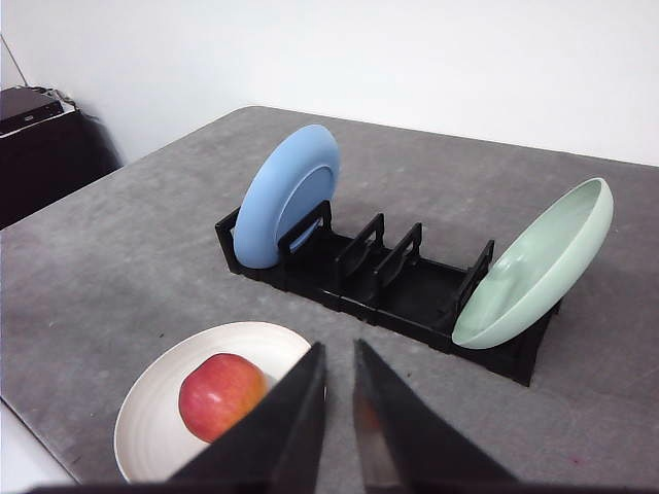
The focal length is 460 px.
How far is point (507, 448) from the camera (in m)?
0.401
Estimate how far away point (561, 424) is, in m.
0.412
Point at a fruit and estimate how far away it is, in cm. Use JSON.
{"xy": [220, 391], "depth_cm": 40.3}
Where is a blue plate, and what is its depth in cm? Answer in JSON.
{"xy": [296, 179], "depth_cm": 51.7}
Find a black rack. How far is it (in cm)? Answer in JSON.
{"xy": [413, 295], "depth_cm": 55.3}
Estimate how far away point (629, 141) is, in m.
0.721
